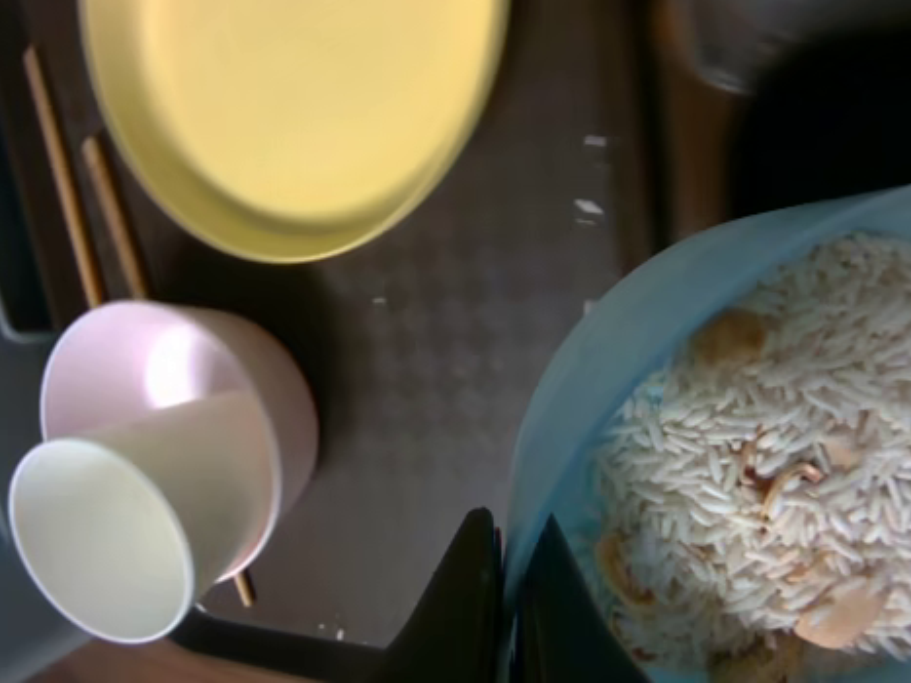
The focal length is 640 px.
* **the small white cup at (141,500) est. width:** 0.088 metres
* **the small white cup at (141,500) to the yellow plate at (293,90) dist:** 0.158 metres
